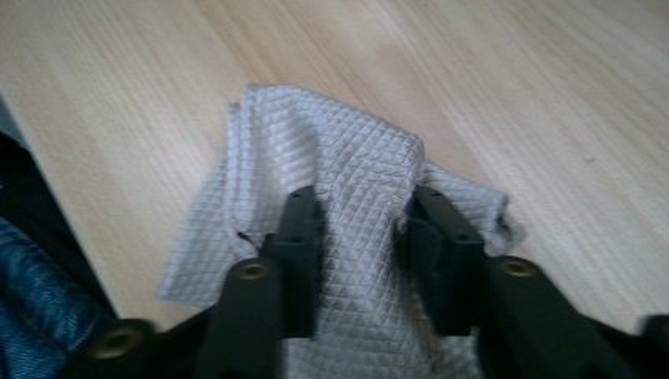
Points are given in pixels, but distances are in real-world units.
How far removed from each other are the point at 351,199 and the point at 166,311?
61 mm

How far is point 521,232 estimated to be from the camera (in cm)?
10.7

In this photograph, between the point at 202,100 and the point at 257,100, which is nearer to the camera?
the point at 257,100

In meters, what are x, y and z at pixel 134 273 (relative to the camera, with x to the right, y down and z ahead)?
(-0.068, 0.029, 0.117)

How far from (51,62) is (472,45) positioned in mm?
166

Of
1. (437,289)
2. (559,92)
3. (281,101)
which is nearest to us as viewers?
(437,289)

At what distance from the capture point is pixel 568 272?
0.108m

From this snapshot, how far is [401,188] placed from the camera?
91 mm

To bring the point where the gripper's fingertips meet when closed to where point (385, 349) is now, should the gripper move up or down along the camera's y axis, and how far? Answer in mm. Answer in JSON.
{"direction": "down", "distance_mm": 32}

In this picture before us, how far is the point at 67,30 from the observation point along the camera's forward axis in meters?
0.139

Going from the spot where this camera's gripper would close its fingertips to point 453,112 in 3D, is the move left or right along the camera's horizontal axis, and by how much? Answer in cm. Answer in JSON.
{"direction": "right", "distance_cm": 3.4}

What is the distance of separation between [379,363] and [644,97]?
0.421 feet

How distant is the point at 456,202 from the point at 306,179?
0.136 feet

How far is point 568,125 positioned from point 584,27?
4.0cm

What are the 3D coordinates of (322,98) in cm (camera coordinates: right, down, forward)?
(-0.3, -2.5, 9.5)

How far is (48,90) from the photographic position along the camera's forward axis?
0.440ft

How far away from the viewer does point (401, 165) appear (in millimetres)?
91

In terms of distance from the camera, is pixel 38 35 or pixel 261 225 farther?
pixel 38 35

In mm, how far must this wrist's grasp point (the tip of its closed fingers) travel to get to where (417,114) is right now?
41

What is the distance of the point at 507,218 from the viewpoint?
4.03 inches

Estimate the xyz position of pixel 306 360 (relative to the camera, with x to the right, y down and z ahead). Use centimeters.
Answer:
(-0.7, 4.3, 8.6)

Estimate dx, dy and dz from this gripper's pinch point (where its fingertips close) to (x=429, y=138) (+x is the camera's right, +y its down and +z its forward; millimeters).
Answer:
(25, -25, 9)

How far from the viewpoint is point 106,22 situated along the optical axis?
13.9 centimetres

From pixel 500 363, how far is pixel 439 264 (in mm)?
21

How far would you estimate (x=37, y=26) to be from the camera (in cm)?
14.1

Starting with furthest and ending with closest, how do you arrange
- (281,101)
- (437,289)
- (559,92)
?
(559,92)
(281,101)
(437,289)

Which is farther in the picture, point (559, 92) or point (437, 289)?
point (559, 92)
